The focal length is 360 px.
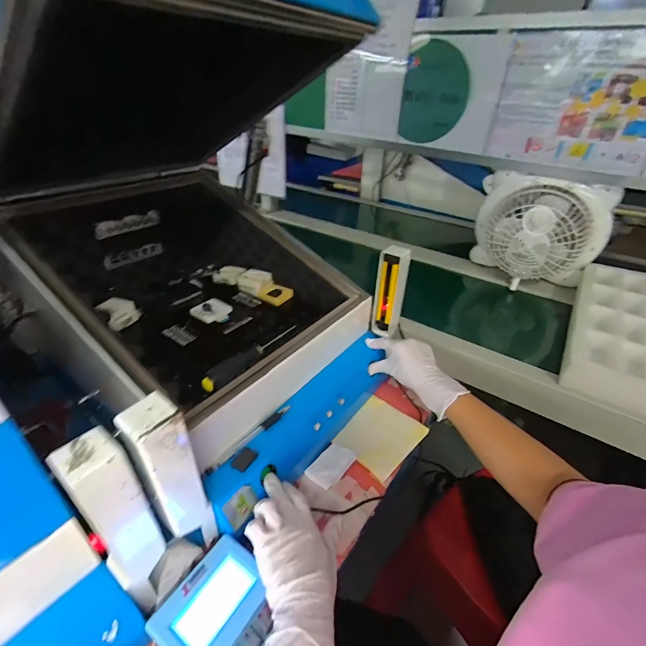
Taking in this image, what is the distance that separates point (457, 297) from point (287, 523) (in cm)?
72.9

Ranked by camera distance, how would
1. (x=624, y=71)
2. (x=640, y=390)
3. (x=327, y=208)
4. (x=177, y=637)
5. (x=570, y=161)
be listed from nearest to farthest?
(x=177, y=637) → (x=640, y=390) → (x=624, y=71) → (x=570, y=161) → (x=327, y=208)

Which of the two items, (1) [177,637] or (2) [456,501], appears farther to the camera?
(2) [456,501]

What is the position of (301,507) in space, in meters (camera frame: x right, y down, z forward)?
(-0.024, 0.205, 0.399)

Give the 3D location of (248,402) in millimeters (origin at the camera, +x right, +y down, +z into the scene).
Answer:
(-96, 103, 467)

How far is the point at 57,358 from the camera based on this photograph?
60.7 centimetres

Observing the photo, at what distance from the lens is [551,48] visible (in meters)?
0.613

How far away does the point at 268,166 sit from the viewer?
111.8 centimetres

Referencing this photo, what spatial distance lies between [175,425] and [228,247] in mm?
509

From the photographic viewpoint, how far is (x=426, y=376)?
0.535 meters

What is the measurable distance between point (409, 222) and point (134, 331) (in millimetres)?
1055

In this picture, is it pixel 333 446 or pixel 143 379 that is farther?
pixel 333 446

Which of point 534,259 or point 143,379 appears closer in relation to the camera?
point 143,379

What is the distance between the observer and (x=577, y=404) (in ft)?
1.788

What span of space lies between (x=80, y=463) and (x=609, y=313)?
2.581ft

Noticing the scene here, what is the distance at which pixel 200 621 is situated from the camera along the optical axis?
33.9cm

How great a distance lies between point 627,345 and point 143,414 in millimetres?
678

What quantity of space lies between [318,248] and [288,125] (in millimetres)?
479

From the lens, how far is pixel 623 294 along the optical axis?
691 millimetres

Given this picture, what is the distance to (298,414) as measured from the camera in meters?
0.499

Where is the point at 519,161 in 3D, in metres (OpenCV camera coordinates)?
(0.403, -0.332, 0.738)

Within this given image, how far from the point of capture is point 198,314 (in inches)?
23.18

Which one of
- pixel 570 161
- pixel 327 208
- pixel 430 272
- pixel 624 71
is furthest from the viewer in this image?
pixel 327 208
